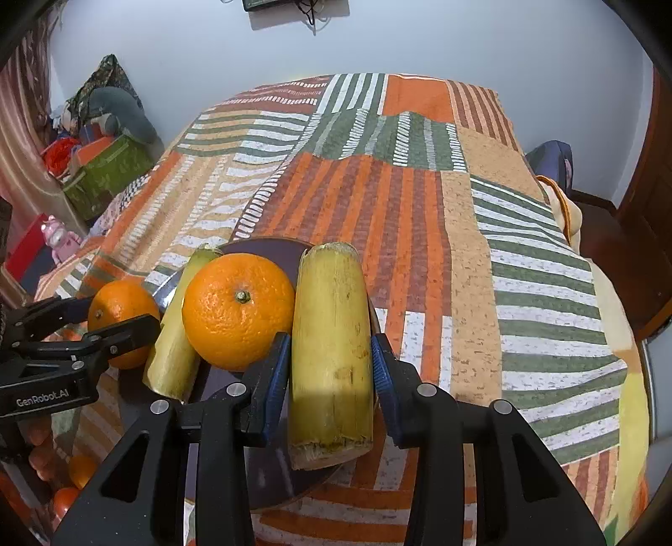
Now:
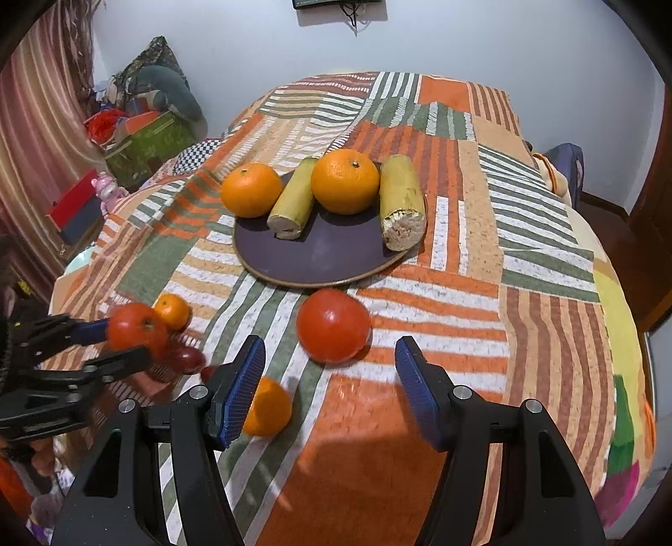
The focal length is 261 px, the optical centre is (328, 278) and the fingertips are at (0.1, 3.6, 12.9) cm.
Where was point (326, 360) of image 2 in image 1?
out of view
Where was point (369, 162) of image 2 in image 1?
[272, 280]
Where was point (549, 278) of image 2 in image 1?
[563, 442]
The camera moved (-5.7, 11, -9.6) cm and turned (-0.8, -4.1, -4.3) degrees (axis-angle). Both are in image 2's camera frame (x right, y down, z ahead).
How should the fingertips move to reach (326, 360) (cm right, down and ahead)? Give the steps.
In image 1: out of view, so can't triangulate
Depth by eye ≈ 14.8 cm
Right of the camera ≈ -0.1 cm
Down from the camera ≈ 4.8 cm
From the fingertips = (right, down, depth) − fingertips = (-0.1, 4.8, 14.8) − (0.1, 3.6, 12.9) = (-0.2, 1.2, 1.9) cm
Between the fingers? no
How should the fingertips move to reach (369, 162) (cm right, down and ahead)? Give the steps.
In image 1: (272, 280)
Lens distortion: too large to triangulate
Depth by eye ≈ 22.5 cm
Right of the camera ≈ 3.8 cm
Down from the camera ≈ -10.9 cm
From the fingertips = (right, down, depth) − fingertips = (3.8, -10.9, 22.5) − (0.1, 3.6, 12.9) = (3.7, -14.5, 9.6) cm
Between the fingers? no
